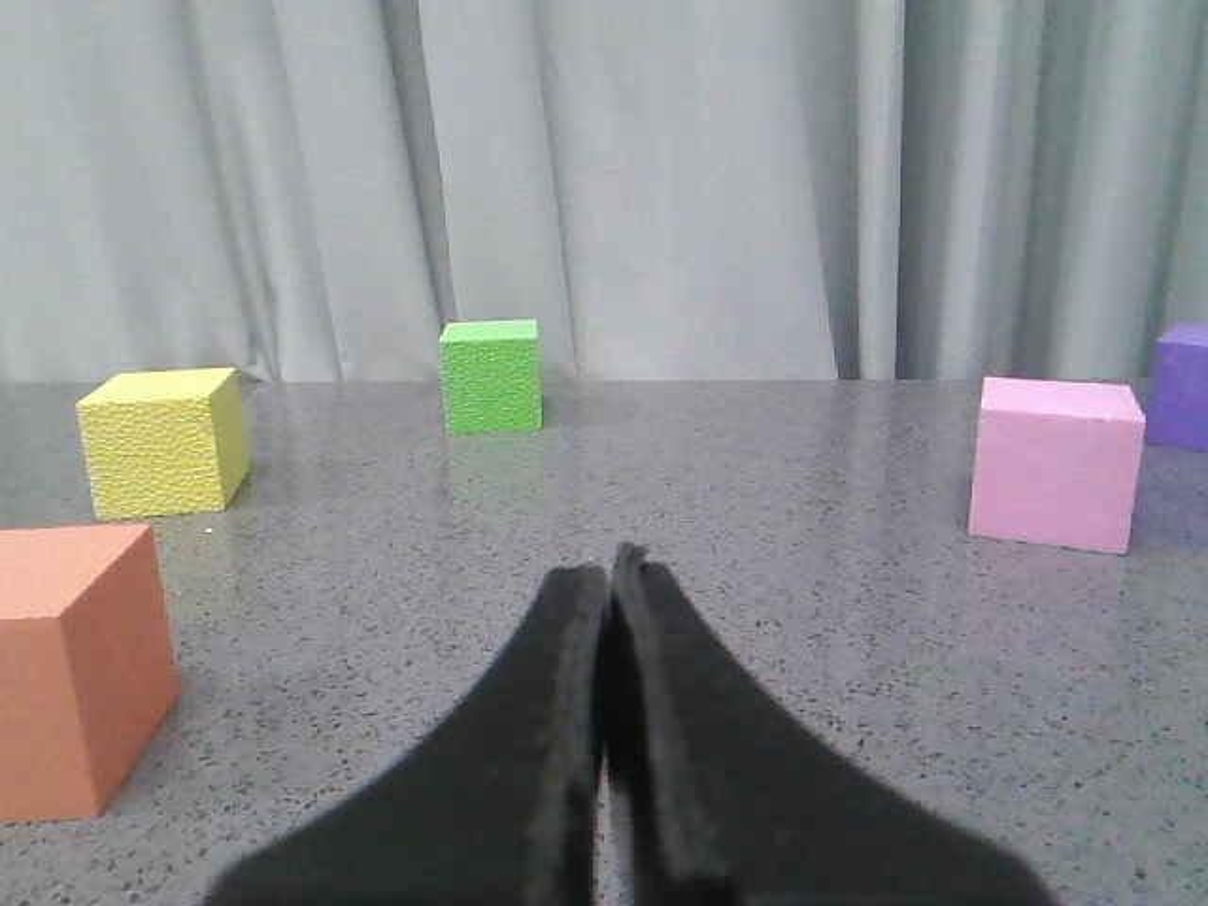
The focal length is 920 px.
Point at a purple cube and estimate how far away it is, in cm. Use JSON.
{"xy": [1180, 363], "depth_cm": 51.4}
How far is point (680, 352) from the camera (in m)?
0.703
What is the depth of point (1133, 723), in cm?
28.3
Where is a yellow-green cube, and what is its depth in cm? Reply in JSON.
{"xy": [161, 433], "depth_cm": 45.4}
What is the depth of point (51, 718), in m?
0.248
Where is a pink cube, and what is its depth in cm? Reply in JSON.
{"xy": [1059, 442], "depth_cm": 39.2}
